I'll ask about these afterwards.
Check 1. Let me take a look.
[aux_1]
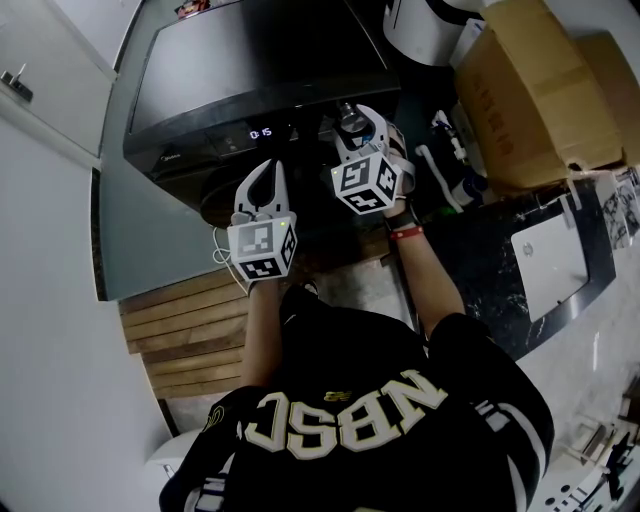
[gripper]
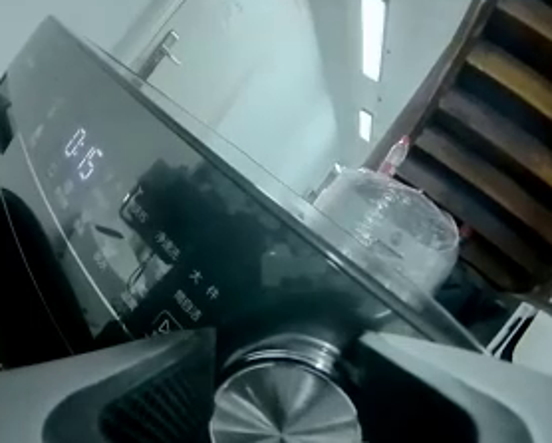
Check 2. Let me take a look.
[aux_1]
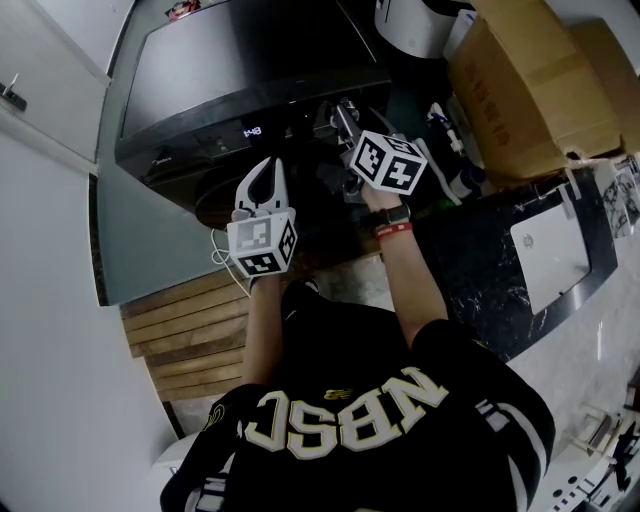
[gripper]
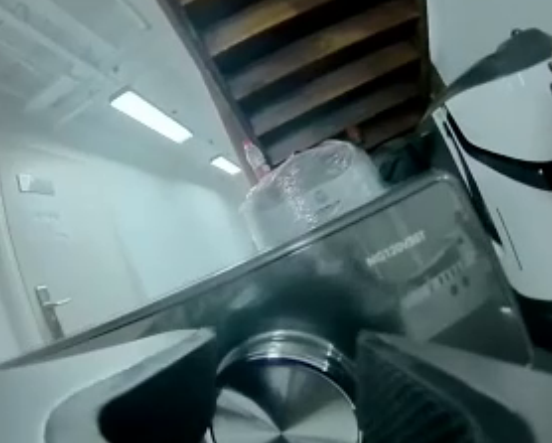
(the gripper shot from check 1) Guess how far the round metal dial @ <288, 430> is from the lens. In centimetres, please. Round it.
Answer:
10 cm
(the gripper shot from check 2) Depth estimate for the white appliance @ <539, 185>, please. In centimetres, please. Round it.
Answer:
73 cm
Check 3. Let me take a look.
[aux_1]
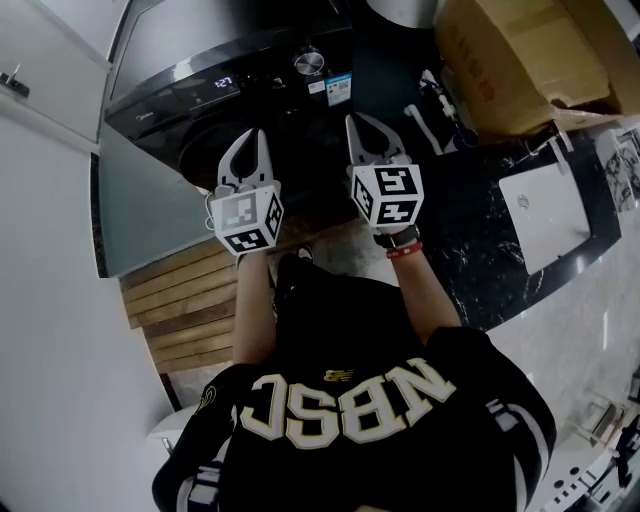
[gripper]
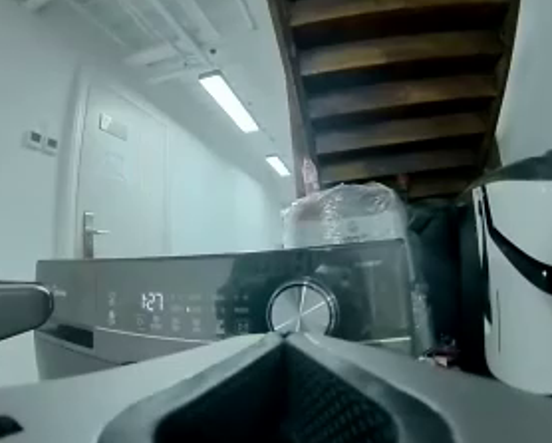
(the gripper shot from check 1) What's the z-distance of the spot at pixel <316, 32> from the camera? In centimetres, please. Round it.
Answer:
247 cm
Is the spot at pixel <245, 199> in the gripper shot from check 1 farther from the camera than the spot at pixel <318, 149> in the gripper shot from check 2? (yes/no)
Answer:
no
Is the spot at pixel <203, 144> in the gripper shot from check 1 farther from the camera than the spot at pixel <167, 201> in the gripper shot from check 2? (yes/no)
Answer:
no
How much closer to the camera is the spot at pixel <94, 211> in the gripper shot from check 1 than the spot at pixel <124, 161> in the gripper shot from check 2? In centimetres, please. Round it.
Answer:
257 cm
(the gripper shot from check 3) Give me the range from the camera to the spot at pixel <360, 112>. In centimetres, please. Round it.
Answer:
168 cm
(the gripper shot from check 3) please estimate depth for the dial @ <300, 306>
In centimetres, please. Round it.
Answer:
27 cm
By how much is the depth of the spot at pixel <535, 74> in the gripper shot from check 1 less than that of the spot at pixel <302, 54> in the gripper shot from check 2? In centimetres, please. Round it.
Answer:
49 cm
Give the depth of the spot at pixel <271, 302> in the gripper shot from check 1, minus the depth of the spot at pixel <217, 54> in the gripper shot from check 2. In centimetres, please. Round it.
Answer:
-119 cm
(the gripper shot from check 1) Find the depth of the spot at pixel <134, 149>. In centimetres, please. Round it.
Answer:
15 cm
